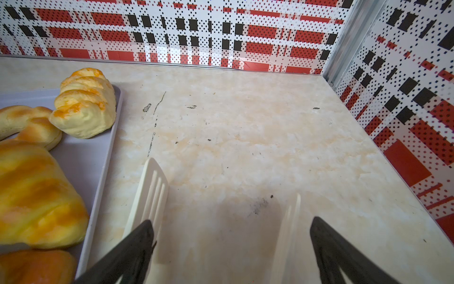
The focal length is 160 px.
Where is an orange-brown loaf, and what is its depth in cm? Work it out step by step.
Pixel: (43, 211)
Endpoints: (44, 148), (44, 248)
Size in the image = 248 - 148 = 100 px
Physical size ≈ 8.5 cm
Depth = focal length * physical size / size in the image = 160 * 8.5 / 100 = 13.6 cm
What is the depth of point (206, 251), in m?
0.148
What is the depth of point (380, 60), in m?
0.315
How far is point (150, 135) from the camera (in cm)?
23.3
